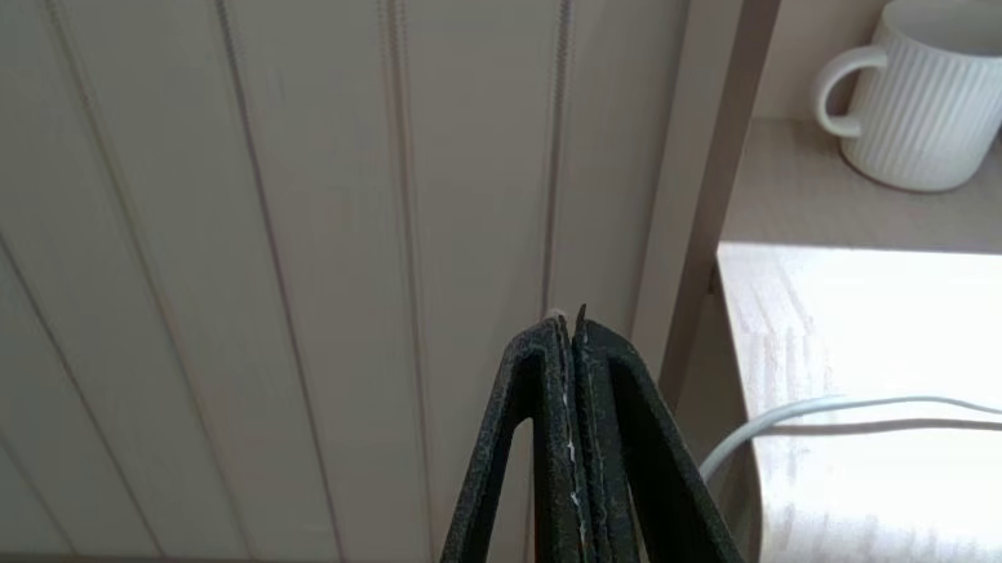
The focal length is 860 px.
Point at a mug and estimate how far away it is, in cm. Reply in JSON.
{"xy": [949, 123], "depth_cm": 55.9}
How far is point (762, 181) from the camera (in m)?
0.611
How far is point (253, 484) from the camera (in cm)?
112.0
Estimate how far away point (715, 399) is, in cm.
52.3
